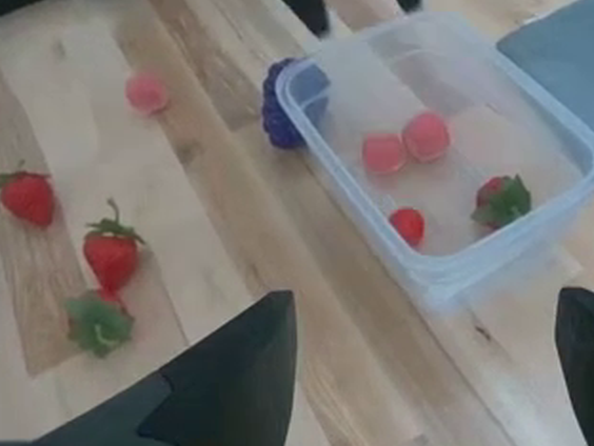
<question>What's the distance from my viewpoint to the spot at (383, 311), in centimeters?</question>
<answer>35.9 cm</answer>
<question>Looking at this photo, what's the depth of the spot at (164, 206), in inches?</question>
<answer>17.4 in</answer>
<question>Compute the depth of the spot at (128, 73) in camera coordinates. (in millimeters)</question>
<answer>539 mm</answer>
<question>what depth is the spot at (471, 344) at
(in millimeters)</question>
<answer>335 mm</answer>
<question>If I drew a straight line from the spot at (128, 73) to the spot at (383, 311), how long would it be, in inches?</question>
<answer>12.5 in</answer>
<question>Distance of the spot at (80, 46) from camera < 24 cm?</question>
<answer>no</answer>
